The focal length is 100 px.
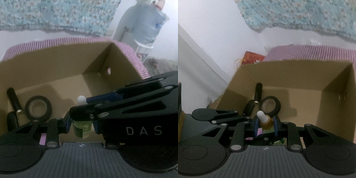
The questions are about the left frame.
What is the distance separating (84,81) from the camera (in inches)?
11.35

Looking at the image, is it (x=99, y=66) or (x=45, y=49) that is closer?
(x=45, y=49)

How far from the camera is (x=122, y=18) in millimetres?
772

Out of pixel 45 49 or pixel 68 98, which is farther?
pixel 68 98

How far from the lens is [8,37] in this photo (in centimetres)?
59.8

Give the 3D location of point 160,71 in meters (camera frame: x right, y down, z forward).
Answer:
(1.078, -0.256, 1.252)

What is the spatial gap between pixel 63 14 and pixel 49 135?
32.70 inches

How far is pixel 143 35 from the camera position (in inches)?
29.58

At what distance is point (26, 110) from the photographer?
0.20m

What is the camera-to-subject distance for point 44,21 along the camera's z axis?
2.025 ft

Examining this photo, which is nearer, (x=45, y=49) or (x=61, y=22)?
(x=45, y=49)

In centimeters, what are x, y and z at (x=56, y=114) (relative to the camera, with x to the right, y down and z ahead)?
(-7.3, 5.9, 22.2)

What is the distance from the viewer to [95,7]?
0.63 m

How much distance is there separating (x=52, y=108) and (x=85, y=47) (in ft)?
0.52

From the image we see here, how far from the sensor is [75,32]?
808mm

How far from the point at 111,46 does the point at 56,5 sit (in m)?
0.64

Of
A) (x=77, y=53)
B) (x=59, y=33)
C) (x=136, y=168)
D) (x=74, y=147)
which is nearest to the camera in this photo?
(x=136, y=168)

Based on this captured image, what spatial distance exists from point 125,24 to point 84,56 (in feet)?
2.96

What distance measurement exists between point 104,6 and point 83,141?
90.7 cm

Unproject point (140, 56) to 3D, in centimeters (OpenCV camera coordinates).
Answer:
(53.1, -33.3, 92.9)

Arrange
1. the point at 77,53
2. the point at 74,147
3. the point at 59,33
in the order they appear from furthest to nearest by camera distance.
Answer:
the point at 59,33 > the point at 77,53 > the point at 74,147

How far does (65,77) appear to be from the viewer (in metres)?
0.28

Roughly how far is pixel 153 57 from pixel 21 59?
68.90 inches
